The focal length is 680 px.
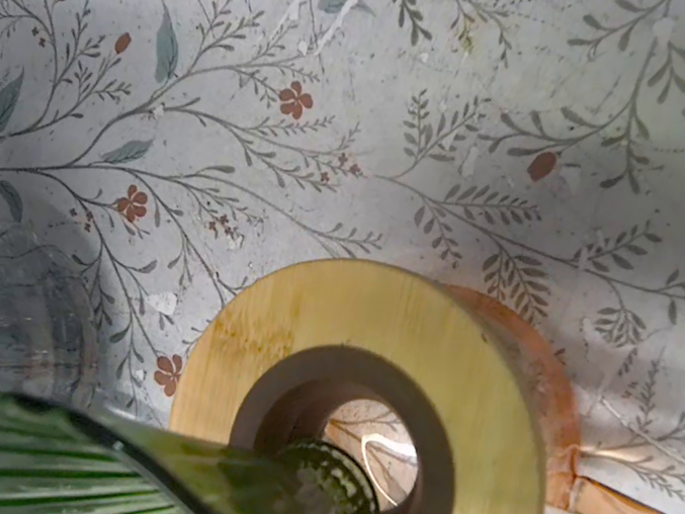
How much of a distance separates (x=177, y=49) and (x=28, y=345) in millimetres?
133

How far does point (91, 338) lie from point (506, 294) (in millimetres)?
184

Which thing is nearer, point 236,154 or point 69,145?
point 236,154

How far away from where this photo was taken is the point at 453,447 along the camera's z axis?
0.154 metres

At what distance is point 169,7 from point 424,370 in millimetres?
218

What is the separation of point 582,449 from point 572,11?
144mm

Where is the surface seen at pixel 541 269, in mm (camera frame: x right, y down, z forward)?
(72, 5, 243)

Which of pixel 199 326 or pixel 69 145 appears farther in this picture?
pixel 69 145

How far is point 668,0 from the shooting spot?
23.3 centimetres

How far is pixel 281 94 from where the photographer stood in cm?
28.7

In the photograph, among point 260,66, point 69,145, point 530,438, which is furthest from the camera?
point 69,145

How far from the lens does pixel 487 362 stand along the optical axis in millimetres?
152

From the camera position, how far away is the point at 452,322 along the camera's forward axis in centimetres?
15.5

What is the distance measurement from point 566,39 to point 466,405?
14.6 centimetres

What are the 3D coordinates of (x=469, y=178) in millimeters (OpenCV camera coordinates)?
(47, -26, 255)

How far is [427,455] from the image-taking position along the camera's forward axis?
156 millimetres

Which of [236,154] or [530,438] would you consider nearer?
[530,438]

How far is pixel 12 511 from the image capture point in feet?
0.365

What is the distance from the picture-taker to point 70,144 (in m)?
0.328

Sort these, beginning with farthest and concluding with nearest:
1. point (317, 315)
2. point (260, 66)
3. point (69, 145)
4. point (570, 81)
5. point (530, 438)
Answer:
1. point (69, 145)
2. point (260, 66)
3. point (570, 81)
4. point (317, 315)
5. point (530, 438)

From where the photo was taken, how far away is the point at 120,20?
319 mm

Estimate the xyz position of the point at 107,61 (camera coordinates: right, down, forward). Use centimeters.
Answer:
(-10.5, -8.1, 32.1)

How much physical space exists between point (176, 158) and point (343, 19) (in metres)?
0.091
